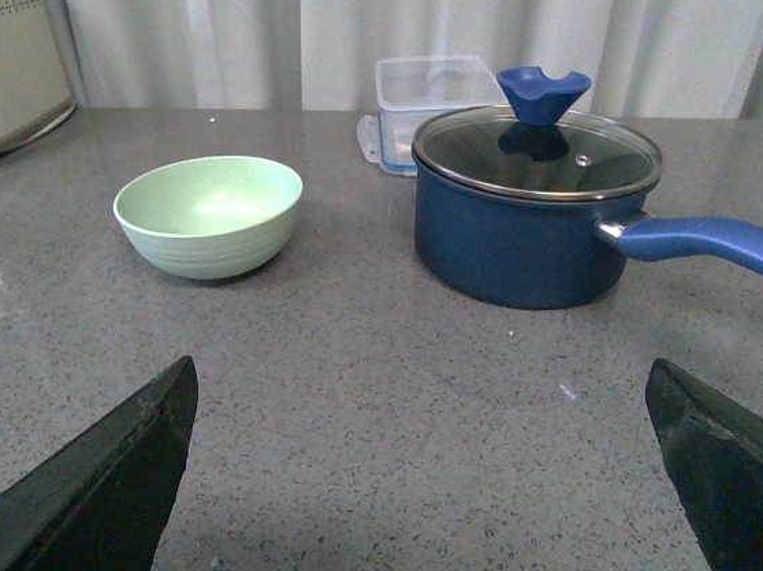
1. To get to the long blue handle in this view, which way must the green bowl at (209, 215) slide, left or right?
Right
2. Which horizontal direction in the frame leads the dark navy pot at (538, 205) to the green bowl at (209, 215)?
Left
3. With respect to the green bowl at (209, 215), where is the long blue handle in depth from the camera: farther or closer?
Closer
